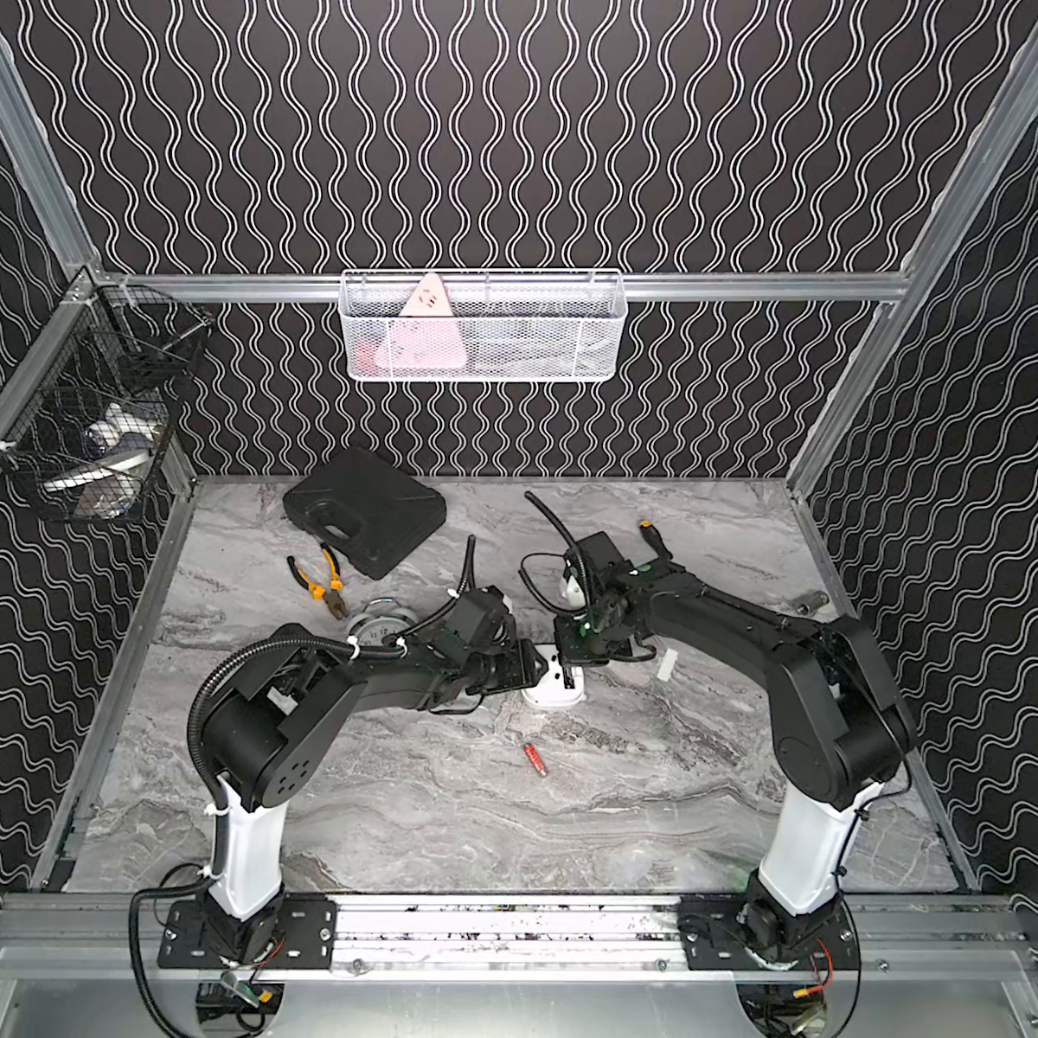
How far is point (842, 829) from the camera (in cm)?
56.7
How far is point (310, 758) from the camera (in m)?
0.521
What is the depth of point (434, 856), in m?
0.823
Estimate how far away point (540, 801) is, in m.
0.867
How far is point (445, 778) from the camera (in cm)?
88.2
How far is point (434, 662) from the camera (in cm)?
71.0
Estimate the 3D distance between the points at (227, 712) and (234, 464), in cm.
82.0
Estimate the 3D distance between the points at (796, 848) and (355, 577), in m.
0.728
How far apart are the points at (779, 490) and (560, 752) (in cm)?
69.4
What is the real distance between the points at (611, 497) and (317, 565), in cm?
55.7
